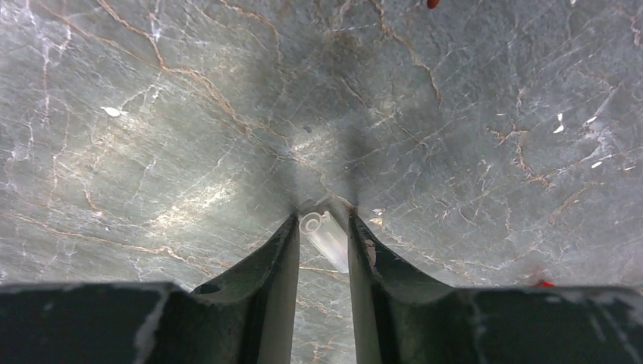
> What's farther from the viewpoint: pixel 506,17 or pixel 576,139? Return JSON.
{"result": "pixel 576,139"}
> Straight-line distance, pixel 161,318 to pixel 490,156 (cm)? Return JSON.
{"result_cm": 12.4}
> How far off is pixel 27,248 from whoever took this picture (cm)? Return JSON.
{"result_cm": 15.4}
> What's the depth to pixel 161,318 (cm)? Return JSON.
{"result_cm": 3.2}
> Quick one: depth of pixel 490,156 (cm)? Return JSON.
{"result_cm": 12.5}
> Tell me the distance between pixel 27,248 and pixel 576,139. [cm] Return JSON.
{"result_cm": 24.2}
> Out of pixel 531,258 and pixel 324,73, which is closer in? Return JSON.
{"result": "pixel 324,73"}
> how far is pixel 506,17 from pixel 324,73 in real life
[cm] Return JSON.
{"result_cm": 5.2}
